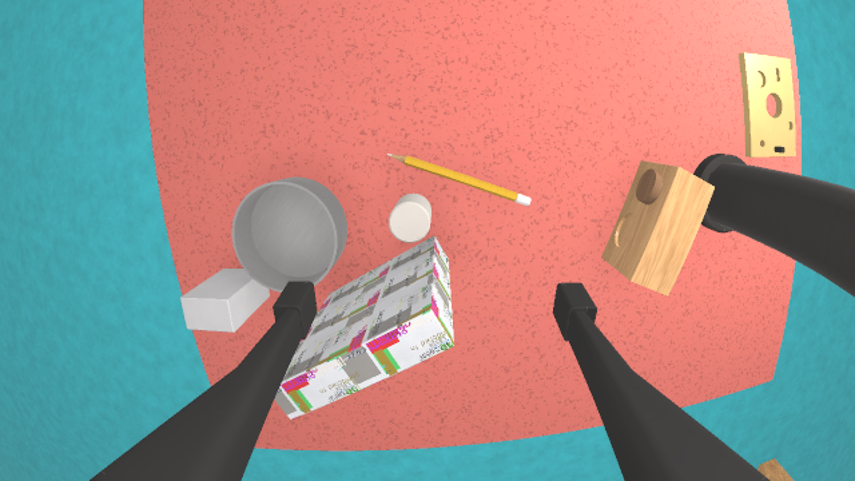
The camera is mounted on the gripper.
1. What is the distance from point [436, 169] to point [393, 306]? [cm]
approx. 16.9 centimeters
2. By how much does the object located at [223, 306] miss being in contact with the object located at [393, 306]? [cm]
approx. 7.2 centimeters
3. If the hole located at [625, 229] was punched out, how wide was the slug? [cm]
approx. 3.8 centimeters
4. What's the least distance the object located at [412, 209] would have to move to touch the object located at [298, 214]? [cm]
approx. 5.1 centimeters
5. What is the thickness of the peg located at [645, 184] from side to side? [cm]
approx. 3.4 centimeters
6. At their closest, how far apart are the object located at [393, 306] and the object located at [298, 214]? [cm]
approx. 2.3 centimeters
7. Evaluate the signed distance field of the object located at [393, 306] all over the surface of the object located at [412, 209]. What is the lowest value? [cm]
approx. 1.4 centimeters
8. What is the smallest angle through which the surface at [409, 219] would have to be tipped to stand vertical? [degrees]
approx. 90 deg
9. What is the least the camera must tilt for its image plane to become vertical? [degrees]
approx. 76 deg
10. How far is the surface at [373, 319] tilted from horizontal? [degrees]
approx. 90 deg
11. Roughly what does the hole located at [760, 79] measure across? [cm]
approx. 2.0 centimeters
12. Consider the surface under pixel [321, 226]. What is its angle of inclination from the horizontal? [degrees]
approx. 0 deg
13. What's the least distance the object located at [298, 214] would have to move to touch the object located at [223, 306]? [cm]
approx. 0.7 centimeters
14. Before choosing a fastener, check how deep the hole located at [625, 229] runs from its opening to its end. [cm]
approx. 0.4 centimeters
